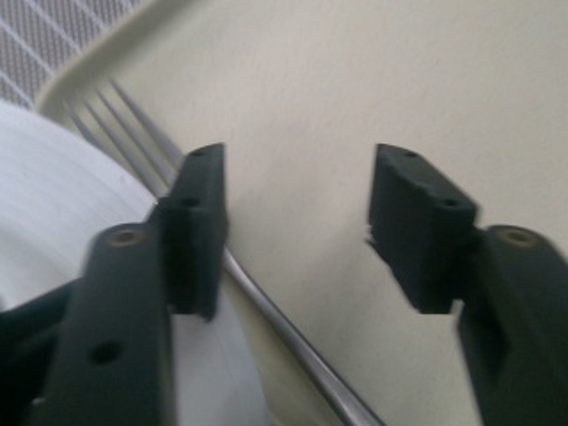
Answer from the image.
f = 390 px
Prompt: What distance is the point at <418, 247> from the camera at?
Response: 8.6 cm

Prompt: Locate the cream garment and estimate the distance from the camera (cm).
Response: not in frame

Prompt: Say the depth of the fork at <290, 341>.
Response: 12.7 cm

